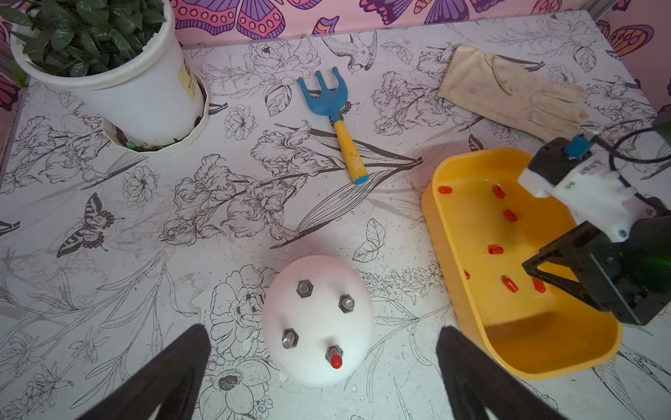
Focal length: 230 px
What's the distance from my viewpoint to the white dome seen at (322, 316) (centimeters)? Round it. 20 centimeters
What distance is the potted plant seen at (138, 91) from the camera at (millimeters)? 277 millimeters
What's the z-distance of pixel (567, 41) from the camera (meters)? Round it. 0.48 meters
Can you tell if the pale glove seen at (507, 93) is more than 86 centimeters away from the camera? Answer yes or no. No
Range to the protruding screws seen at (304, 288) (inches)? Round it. 8 inches
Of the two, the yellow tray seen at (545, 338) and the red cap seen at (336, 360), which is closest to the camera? The red cap
